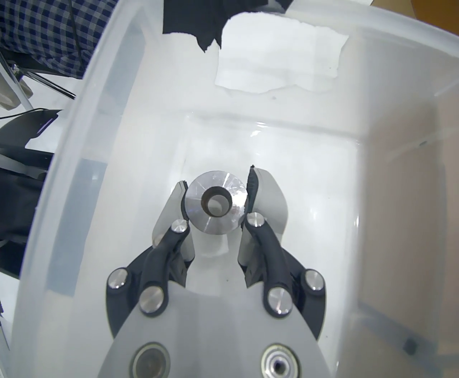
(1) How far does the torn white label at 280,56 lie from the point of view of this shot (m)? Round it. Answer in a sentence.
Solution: The distance between the lens and the torn white label at 280,56 is 0.10 meters.
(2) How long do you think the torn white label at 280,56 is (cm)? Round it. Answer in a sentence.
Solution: Based on the photo, the length of the torn white label at 280,56 is estimated at 7 centimeters.
